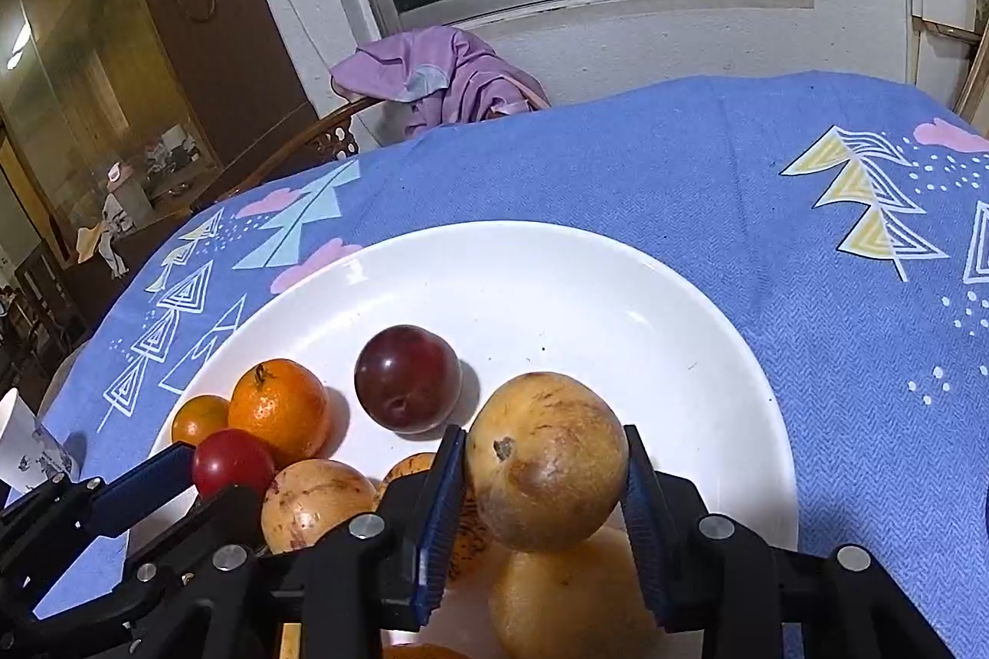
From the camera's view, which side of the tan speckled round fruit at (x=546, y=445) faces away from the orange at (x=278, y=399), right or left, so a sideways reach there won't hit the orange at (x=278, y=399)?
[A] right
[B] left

A

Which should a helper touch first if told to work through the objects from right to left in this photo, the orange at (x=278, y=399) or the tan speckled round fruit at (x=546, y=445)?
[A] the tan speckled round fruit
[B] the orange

A

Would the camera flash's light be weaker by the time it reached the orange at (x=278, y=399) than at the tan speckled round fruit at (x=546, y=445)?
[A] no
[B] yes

B

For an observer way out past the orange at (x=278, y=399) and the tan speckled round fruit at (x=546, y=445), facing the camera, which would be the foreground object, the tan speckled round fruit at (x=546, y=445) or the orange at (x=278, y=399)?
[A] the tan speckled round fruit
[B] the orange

B

